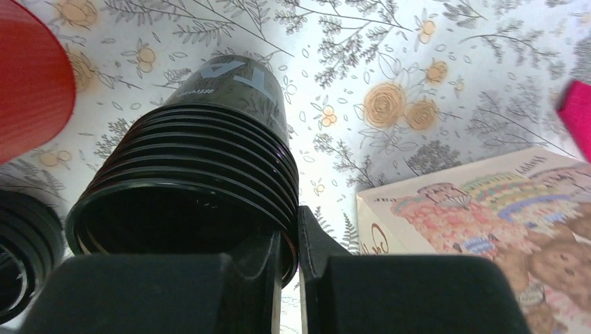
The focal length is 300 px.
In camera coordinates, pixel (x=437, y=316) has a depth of 1.2 inches.
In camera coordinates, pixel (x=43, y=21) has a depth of 7.4 inches.
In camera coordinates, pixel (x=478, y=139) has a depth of 11.9 inches.
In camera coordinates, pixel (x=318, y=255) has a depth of 3.3 inches.
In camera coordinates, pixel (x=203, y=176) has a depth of 4.0 inches.
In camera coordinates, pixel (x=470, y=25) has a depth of 10.0 inches.
